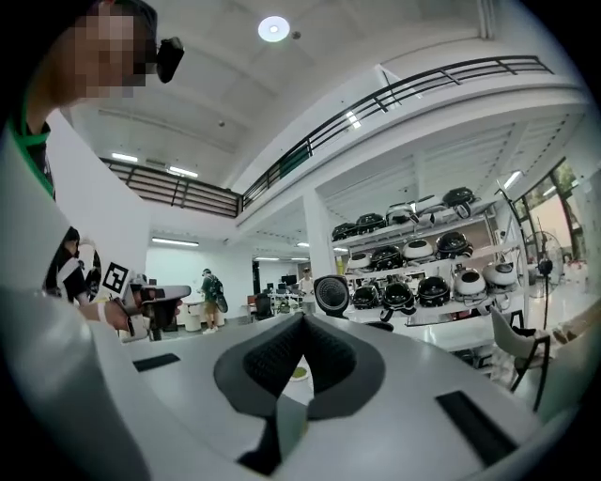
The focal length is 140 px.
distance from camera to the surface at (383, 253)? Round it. About 1.4 m
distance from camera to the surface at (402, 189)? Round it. About 2.4 m
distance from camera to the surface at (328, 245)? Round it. About 1.8 m
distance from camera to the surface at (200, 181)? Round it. About 3.1 m
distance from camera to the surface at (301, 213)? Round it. About 3.3 m
